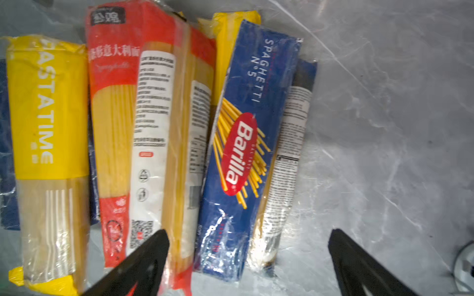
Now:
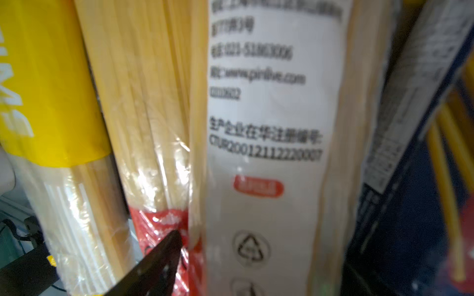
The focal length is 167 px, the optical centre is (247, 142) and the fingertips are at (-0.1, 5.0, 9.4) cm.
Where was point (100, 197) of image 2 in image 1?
[78, 199]
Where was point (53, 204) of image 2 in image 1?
[48, 203]
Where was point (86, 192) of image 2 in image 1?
[72, 193]
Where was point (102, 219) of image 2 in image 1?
[76, 213]
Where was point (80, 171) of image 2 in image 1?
[71, 181]
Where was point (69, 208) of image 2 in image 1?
[59, 203]
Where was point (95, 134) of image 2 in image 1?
[84, 163]
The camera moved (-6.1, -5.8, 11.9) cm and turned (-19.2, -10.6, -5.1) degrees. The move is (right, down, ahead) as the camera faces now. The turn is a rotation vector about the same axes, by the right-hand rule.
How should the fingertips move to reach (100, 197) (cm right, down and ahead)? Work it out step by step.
Same point in image 1: (78, 199)
Lens distortion: small
With the camera's turn undone = (78, 199) rotated by (19.2, 10.6, 5.1) degrees = (134, 126)
Disparity in y = 126 − 197 = -71 px
Pixels from centre = 126 − 142 = -16 px
Depth = (focal length × move down − pixels from centre × move ahead) ÷ disparity = (167 × (-5.8) − (-16) × 11.9) ÷ (-71) = (-968.6 − (-190.4)) ÷ (-71) = -778.2 ÷ (-71) = 11.0 cm
Right of the camera ≈ -9.8 cm
Down from the camera ≈ 3.4 cm
Offset = (right, down, depth) − fingertips = (-9.8, 3.4, 11.0) − (-0.1, 5.0, 9.4) = (-9.7, -1.6, 1.6) cm
Would the fingertips close on that exact spot? no
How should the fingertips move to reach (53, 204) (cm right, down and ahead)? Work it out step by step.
Same point in image 1: (48, 203)
Lens distortion: small
With the camera's turn undone = (48, 203) rotated by (19.2, 10.6, 5.1) degrees = (114, 127)
Disparity in y = 127 − 204 = -77 px
Pixels from centre = 127 − 142 = -15 px
Depth = (focal length × move down − pixels from centre × move ahead) ÷ disparity = (167 × (-5.8) − (-15) × 11.9) ÷ (-77) = (-968.6 − (-178.5)) ÷ (-77) = -790.1 ÷ (-77) = 10.3 cm
Right of the camera ≈ -12.1 cm
Down from the camera ≈ 3.6 cm
Offset = (right, down, depth) − fingertips = (-12.1, 3.6, 10.3) − (-0.1, 5.0, 9.4) = (-12.0, -1.4, 0.9) cm
Would the fingertips close on that exact spot? no
